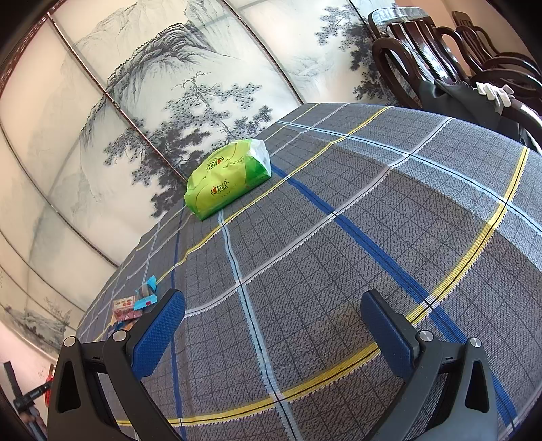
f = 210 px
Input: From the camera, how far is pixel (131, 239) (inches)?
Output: 26.7
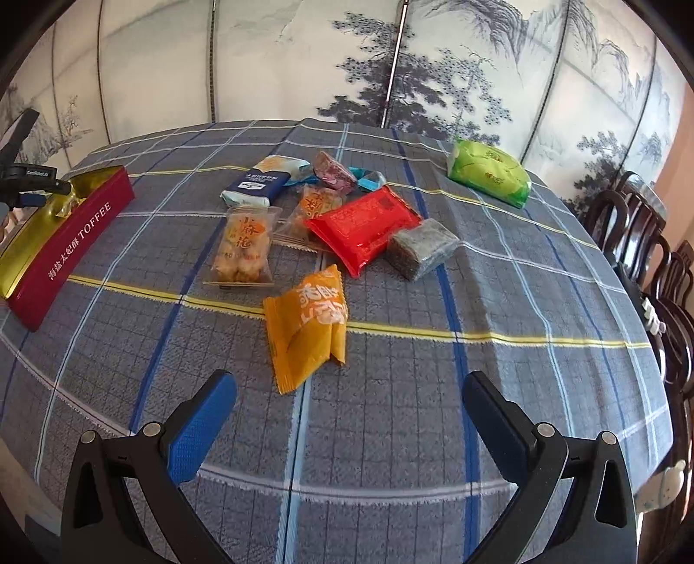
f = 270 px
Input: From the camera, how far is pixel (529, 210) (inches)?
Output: 14.2
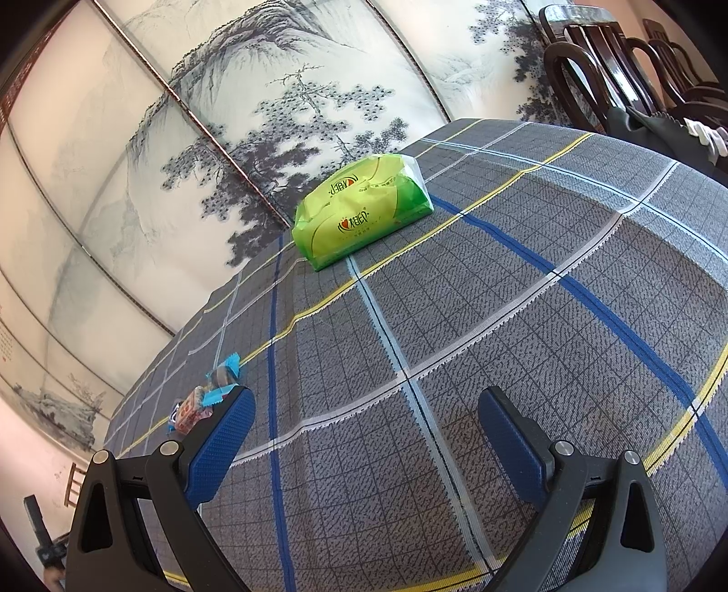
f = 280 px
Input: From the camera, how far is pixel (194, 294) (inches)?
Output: 26.1
